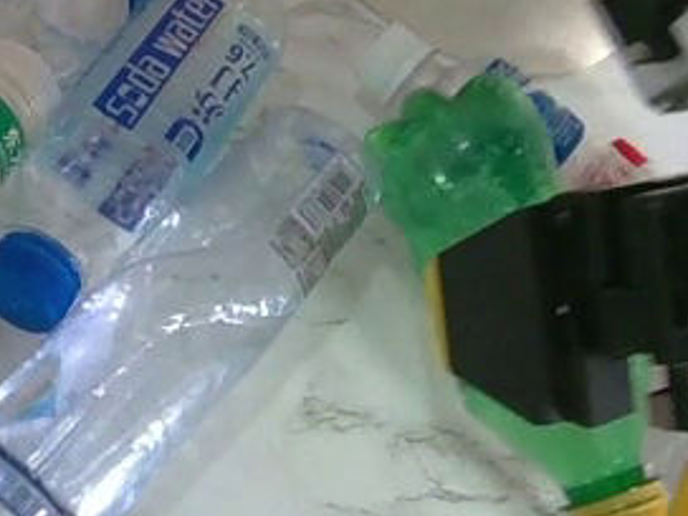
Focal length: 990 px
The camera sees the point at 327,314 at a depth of 394 mm.
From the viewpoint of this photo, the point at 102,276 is 322 mm away.
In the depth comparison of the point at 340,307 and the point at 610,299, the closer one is the point at 610,299.
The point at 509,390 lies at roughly 290 mm from the camera.
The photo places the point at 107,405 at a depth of 299 mm.
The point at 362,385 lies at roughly 387 mm from the camera.
